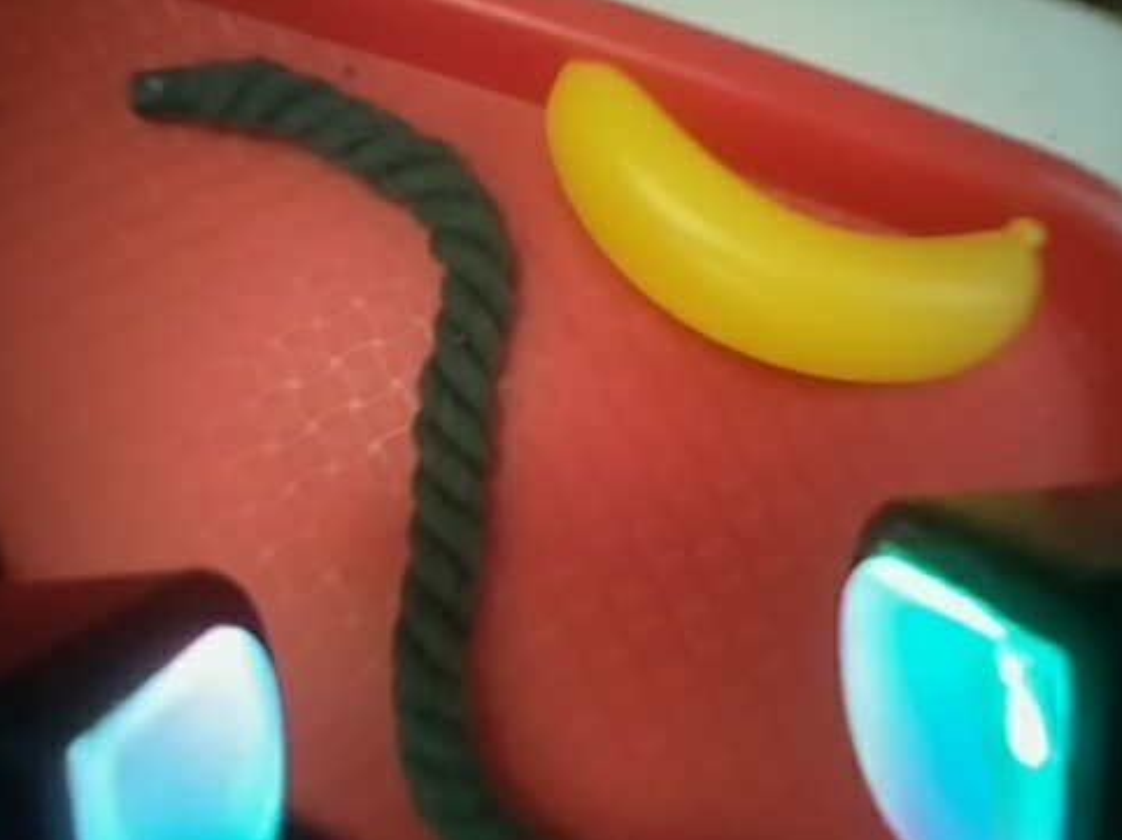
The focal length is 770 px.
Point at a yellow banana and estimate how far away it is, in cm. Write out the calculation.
Pixel: (808, 296)
Endpoints: (557, 166), (1014, 332)
Apparent span = sqrt((1014 - 557)^2 + (332 - 166)^2) = 486 px
Actual span: about 8.2 cm
Distance = focal length * actual span / apparent span = 770 * 8.2 / 486 = 13.0 cm
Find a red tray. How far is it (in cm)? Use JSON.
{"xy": [147, 333], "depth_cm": 13.8}
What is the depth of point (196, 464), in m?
0.135
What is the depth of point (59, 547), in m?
0.132
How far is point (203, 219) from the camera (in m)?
0.141
